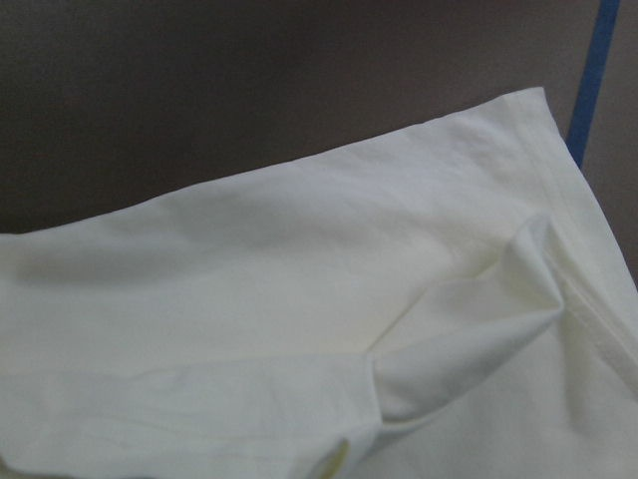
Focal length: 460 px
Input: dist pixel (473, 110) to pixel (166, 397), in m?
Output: 0.190m
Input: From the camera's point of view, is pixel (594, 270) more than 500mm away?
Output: nope
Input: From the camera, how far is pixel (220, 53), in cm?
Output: 22.5cm
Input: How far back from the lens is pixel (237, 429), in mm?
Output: 175mm
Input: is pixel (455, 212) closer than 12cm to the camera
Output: nope
